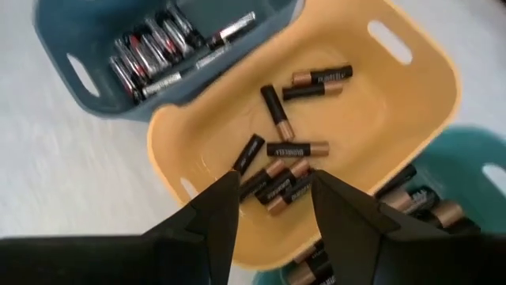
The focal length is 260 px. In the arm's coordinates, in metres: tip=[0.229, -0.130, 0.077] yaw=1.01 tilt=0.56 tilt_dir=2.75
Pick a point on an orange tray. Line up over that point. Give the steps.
Orange tray: at (411, 134)
Going straight down, the gripper lands at: (278, 187)
Gap right in the picture ≈ 0.075 m
Gap up in the picture ≈ 0.028 m
Picture right, in the arm's axes = (cos(yaw), sin(yaw)) = (cos(1.01), sin(1.01)) = (0.532, 0.847)
Picture up, in the arm's axes = (-sin(yaw), cos(yaw)) = (-0.847, 0.532)
Move = gap right · picture right + gap up · picture up = 0.075 · (0.532, 0.847) + 0.028 · (-0.847, 0.532) = (0.016, 0.078) m
Target = tip + move = (0.229, -0.130) + (0.016, 0.078) = (0.245, -0.052) m
Length of the move = √(0.016² + 0.078²) = 0.080 m
Lined up already (within 0.02 m)? 0.080 ≥ 0.02, so no
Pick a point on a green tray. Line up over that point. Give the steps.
Green tray: at (474, 182)
Going straight down, the gripper lands at: (278, 187)
Gap right in the picture ≈ 0.115 m
Gap up in the picture ≈ 0.003 m
Picture right, in the arm's axes = (cos(yaw), sin(yaw)) = (cos(1.01), sin(1.01)) = (0.532, 0.847)
Picture up, in the arm's axes = (-sin(yaw), cos(yaw)) = (-0.847, 0.532)
Move = gap right · picture right + gap up · picture up = 0.115 · (0.532, 0.847) + 0.003 · (-0.847, 0.532) = (0.059, 0.099) m
Target = tip + move = (0.229, -0.130) + (0.059, 0.099) = (0.288, -0.031) m
Length of the move = √(0.059² + 0.099²) = 0.115 m
Lined up already (within 0.02 m)? 0.115 ≥ 0.02, so no
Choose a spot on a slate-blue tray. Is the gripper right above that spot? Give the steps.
Slate-blue tray: at (96, 39)
Going straight down, the gripper lands at: (278, 187)
Gap right in the picture ≈ -0.137 m
Gap up in the picture ≈ 0.110 m
Picture right, in the arm's axes = (cos(yaw), sin(yaw)) = (cos(1.01), sin(1.01)) = (0.532, 0.847)
Picture up, in the arm's axes = (-sin(yaw), cos(yaw)) = (-0.847, 0.532)
Move = gap right · picture right + gap up · picture up = -0.137 · (0.532, 0.847) + 0.110 · (-0.847, 0.532) = (-0.166, -0.058) m
Target = tip + move = (0.229, -0.130) + (-0.166, -0.058) = (0.063, -0.188) m
Length of the move = √((-0.166)² + (-0.058)²) = 0.176 m
Lined up (within 0.02 m)? 0.176 ≥ 0.02, so no
